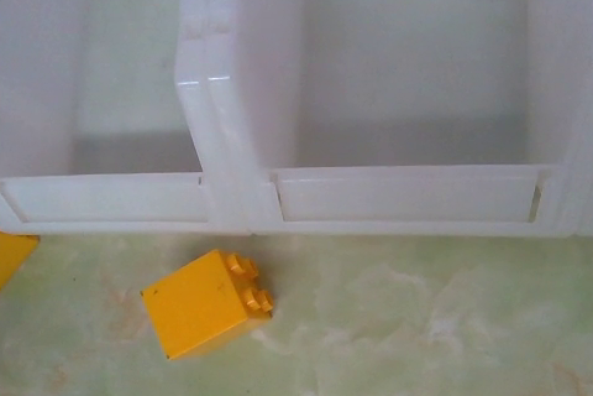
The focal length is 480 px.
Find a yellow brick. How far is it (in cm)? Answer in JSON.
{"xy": [206, 302], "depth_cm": 19.2}
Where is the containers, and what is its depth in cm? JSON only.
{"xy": [404, 197], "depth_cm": 17.1}
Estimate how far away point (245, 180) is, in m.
0.174
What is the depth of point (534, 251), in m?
0.199
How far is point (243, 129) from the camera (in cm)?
16.0
